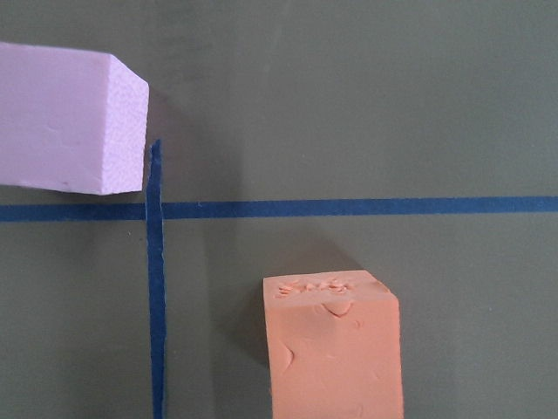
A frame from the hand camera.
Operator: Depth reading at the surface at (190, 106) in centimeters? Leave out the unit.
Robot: 22.9
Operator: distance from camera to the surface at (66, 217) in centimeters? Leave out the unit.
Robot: 22.9
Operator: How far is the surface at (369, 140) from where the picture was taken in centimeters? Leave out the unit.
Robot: 23.7
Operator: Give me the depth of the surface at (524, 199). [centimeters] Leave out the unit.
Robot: 24.6
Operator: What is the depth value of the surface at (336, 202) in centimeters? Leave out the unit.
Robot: 23.9
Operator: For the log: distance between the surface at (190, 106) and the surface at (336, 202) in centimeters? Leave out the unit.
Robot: 10.1
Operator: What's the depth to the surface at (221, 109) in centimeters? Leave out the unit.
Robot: 23.0
